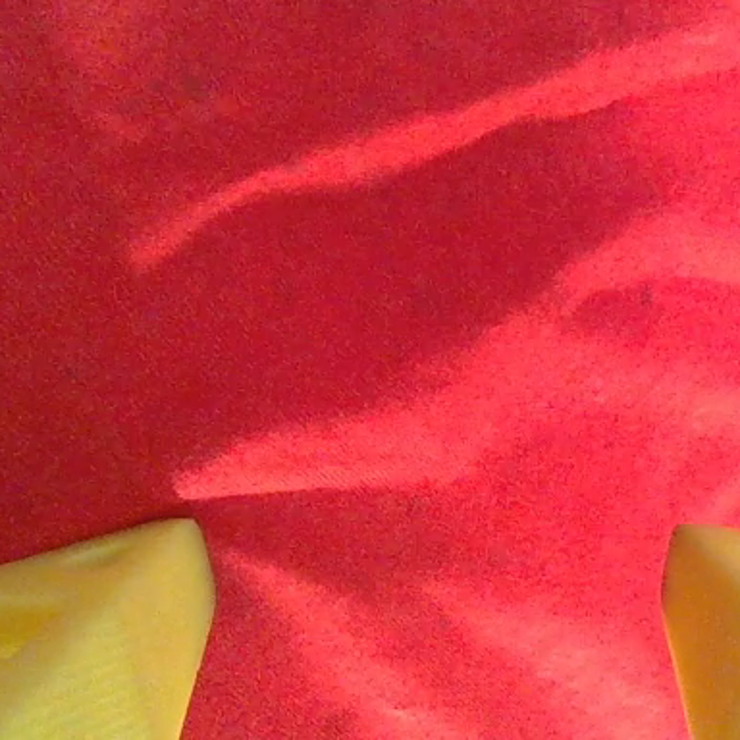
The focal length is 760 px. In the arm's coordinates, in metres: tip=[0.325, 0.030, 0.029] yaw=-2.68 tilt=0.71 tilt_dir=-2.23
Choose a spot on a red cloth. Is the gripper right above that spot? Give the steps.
Red cloth: at (342, 307)
Where the gripper would land: (380, 526)
Error right in the picture ~ -0.004 m
Error up in the picture ~ 0.031 m
Picture right, in the arm's axes = (cos(yaw), sin(yaw)) = (cos(-2.68), sin(-2.68)) = (-0.895, -0.445)
Picture up, in the arm's axes = (-sin(yaw), cos(yaw)) = (0.445, -0.895)
Move = error right * picture right + error up * picture up = -0.004 * (-0.895, -0.445) + 0.031 * (0.445, -0.895) = (0.017, -0.026) m
Goal = tip + move = (0.325, 0.030) + (0.017, -0.026) = (0.342, 0.004) m
Distance to move = sqrt(0.017**2 + (-0.026)**2) = 0.031 m
Lined up (within 0.02 m)? 0.031 >= 0.02, so no
